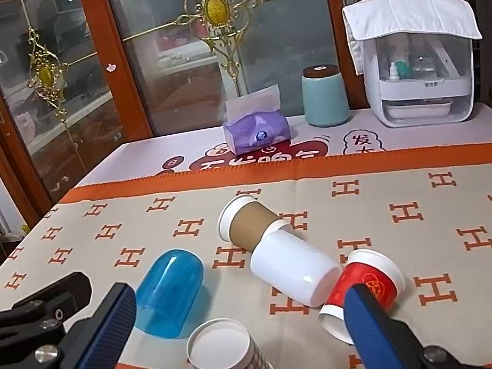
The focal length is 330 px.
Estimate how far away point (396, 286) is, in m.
0.283
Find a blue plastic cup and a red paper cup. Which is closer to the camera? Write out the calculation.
Blue plastic cup: pixel (169, 288), depth ≈ 34.9 cm
Red paper cup: pixel (370, 269), depth ≈ 28.9 cm
Compare the depths: 28.9 < 34.9
Answer: red paper cup
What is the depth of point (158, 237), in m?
0.525
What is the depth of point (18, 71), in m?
1.017
